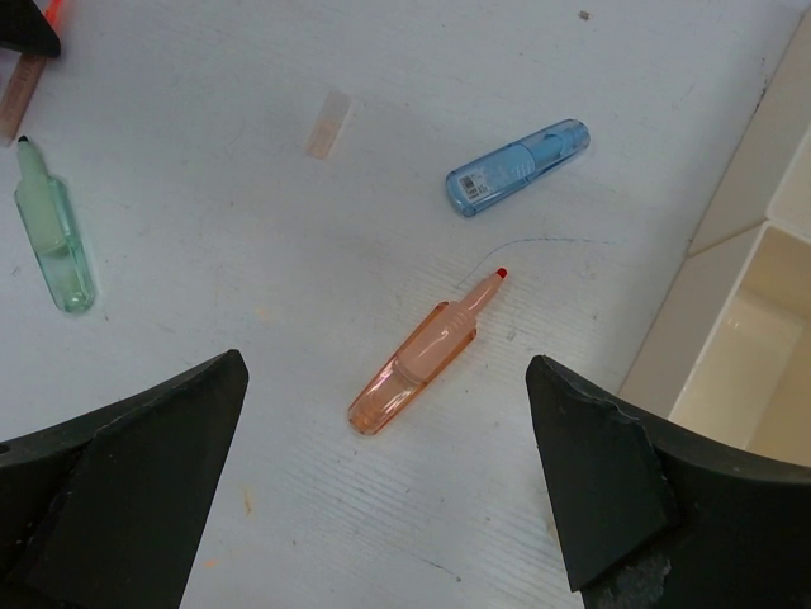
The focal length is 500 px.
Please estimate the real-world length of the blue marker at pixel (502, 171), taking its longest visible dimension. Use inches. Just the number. 3.3
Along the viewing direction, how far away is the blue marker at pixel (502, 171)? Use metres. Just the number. 0.272
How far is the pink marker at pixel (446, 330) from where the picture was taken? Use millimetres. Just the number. 263
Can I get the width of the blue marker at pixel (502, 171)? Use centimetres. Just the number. 2.3
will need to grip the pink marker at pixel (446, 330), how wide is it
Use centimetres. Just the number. 2.5
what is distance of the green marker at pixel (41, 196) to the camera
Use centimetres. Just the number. 29.2
